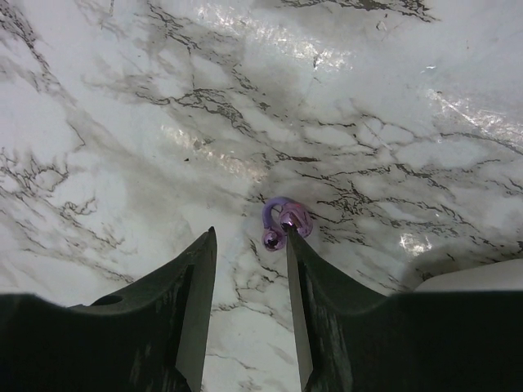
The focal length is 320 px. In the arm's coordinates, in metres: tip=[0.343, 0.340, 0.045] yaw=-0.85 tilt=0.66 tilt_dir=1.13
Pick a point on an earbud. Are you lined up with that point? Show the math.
Earbud: pixel (295, 216)
Going straight down, the gripper lands at: (266, 222)
Offset right in the image ≈ 0.017 m
Offset up in the image ≈ 0.007 m
Image right, in the arm's axes = (cos(yaw), sin(yaw)) = (cos(-0.85), sin(-0.85)) = (0.660, -0.751)
Image up, in the arm's axes = (-sin(yaw), cos(yaw)) = (0.751, 0.660)
Move = offset right × image right + offset up × image up = 0.017 × (0.660, -0.751) + 0.007 × (0.751, 0.660) = (0.016, -0.008) m
New position = tip + move = (0.343, 0.340) + (0.016, -0.008) = (0.359, 0.332) m
Length of the move = √(0.016² + (-0.008)²) = 0.018 m
Lined up (within 0.02 m)? 0.018 < 0.02, so yes
